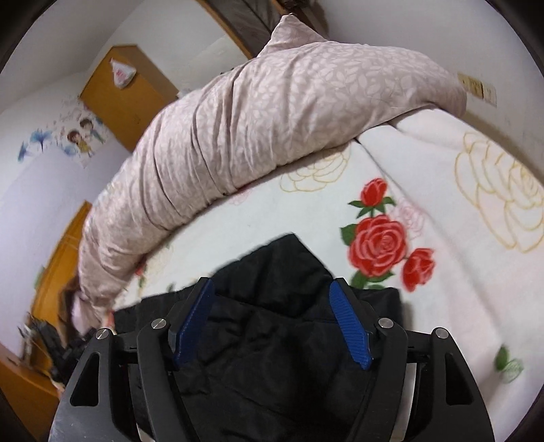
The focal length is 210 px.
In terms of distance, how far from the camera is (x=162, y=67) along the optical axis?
1.803 m

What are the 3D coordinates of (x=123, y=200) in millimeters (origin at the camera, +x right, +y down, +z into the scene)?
(-509, -95, 588)

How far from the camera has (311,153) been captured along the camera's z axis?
0.462 m

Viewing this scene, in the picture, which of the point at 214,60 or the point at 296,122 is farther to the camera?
the point at 214,60

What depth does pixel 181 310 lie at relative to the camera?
0.081m

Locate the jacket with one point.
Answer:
[272,340]

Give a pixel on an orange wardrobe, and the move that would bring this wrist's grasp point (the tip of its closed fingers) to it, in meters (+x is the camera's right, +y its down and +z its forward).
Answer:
(126, 95), offset (-1.594, -1.498, 1.409)

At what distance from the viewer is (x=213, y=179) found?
0.533 meters

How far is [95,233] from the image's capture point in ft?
2.057

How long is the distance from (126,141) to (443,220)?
2837 millimetres

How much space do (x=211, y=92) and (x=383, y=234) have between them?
1.852ft

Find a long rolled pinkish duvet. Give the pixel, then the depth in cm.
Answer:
(272, 119), 39.0 cm

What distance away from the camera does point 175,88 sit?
6.646ft

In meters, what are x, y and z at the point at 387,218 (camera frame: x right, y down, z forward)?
(0.157, -0.013, 0.252)

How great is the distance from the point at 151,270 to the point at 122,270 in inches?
8.00

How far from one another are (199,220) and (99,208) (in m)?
0.452

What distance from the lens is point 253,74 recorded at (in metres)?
0.414

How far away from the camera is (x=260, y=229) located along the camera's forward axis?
41.9cm

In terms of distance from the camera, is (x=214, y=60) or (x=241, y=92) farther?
(x=214, y=60)
